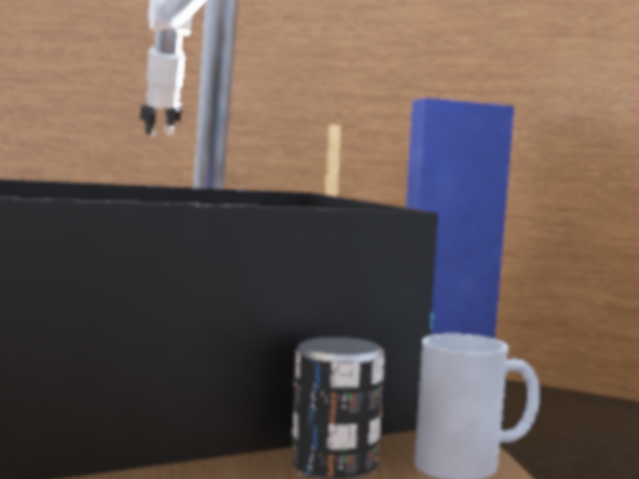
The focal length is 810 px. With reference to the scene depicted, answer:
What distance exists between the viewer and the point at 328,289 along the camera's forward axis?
2.432 feet

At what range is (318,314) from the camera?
74.0cm

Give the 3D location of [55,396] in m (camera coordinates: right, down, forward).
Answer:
(-0.203, 0.123, 0.657)

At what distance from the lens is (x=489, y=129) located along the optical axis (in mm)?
2559

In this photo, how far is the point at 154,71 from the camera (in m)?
1.691

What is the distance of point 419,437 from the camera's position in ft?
2.291

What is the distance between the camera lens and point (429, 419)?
0.684m

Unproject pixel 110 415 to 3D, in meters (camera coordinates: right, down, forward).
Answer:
(-0.167, 0.144, 0.675)

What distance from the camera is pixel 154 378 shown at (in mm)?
686

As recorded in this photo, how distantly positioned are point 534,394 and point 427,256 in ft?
0.557

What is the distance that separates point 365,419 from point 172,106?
1.205 metres

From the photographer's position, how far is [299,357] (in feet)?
2.218

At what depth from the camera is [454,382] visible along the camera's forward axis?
2.189 ft

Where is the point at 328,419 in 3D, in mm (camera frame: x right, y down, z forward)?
(7, 148, 658)
